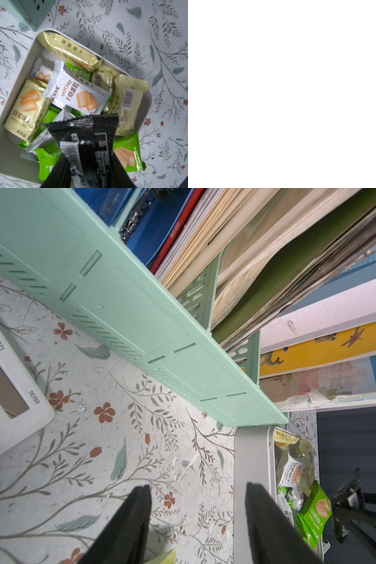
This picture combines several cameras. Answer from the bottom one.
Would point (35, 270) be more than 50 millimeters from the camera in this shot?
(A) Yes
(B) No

(A) Yes

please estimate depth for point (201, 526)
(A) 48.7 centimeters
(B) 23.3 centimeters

(B) 23.3 centimeters

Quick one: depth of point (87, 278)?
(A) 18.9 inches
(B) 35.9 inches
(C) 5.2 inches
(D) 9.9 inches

(C) 5.2 inches

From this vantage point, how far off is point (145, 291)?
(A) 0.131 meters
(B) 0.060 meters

(A) 0.131 meters

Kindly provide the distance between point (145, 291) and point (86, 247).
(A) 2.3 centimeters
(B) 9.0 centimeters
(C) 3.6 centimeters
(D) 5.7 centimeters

(C) 3.6 centimeters

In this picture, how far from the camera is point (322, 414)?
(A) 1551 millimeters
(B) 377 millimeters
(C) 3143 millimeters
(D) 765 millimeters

(D) 765 millimeters

